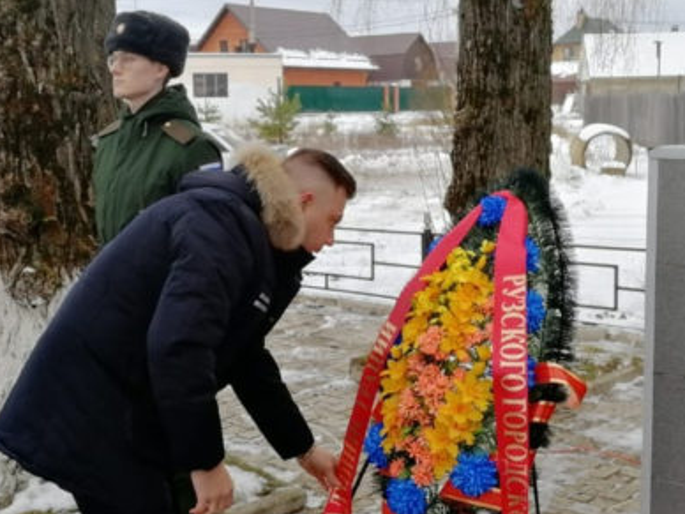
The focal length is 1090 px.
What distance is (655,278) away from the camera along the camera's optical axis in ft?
13.0

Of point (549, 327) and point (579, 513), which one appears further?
point (579, 513)

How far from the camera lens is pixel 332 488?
3427 mm

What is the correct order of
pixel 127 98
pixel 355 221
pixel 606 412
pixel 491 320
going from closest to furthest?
pixel 491 320 → pixel 127 98 → pixel 606 412 → pixel 355 221

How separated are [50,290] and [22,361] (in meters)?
0.35

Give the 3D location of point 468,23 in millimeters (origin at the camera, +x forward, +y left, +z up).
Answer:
(6834, -790, 1454)

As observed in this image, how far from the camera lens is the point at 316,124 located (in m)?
35.8

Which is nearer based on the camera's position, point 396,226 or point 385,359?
point 385,359

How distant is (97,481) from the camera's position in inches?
109

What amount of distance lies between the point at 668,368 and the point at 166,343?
2162 millimetres

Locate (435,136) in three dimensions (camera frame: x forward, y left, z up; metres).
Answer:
(16.72, -1.42, 1.84)

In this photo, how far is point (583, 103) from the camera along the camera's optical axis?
116 feet

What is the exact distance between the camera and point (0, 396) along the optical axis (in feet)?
16.2

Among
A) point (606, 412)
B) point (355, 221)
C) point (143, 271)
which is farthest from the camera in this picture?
point (355, 221)

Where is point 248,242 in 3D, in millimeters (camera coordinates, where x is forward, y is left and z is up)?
(2731, 236, 35)

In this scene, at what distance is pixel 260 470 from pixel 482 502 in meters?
2.36

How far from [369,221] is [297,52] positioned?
43900 mm

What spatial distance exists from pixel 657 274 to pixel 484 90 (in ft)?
10.2

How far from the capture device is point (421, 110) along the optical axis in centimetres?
2069

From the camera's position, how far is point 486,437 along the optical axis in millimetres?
3325

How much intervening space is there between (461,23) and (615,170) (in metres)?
18.3

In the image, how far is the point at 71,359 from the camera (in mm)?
2783

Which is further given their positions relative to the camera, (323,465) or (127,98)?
(127,98)
